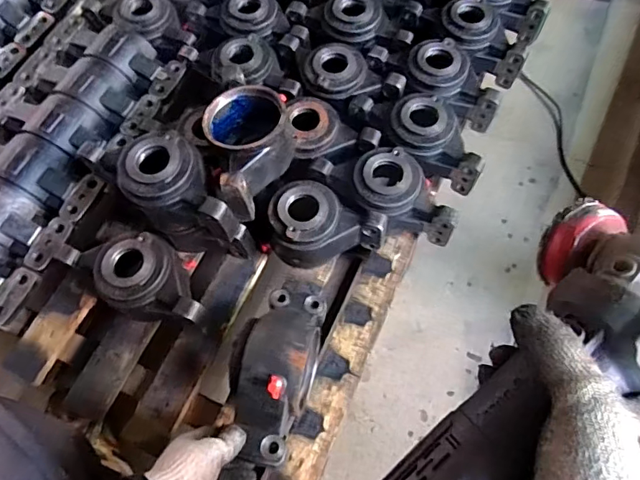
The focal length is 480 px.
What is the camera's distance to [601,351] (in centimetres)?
26.9

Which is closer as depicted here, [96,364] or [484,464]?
[484,464]

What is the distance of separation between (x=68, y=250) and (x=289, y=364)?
364 mm

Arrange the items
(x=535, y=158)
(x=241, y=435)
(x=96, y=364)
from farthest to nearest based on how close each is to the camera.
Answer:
(x=535, y=158) > (x=96, y=364) > (x=241, y=435)

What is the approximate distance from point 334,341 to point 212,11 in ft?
2.031

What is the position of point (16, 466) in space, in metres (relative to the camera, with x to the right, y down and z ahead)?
(-0.242, 0.181, 0.387)

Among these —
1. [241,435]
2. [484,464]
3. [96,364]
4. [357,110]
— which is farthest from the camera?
[357,110]

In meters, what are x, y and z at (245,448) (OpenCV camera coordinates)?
(-0.087, 0.243, 0.564)

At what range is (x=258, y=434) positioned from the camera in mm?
572

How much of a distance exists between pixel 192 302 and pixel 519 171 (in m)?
0.621

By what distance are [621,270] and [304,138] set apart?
0.513 metres

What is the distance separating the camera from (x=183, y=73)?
0.832 metres

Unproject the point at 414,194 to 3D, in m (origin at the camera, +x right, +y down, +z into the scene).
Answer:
(0.132, -0.063, 0.681)

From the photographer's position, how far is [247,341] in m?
0.589

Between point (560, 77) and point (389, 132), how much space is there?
458 millimetres

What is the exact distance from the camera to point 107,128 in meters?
0.789

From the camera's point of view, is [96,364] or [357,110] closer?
[96,364]

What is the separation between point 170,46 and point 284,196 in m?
0.393

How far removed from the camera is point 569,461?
0.231 m

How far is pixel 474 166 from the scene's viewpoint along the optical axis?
70.1 cm

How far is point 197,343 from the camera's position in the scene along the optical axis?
68.4cm

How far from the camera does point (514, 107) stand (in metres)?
0.933

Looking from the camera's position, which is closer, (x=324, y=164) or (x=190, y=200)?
(x=190, y=200)
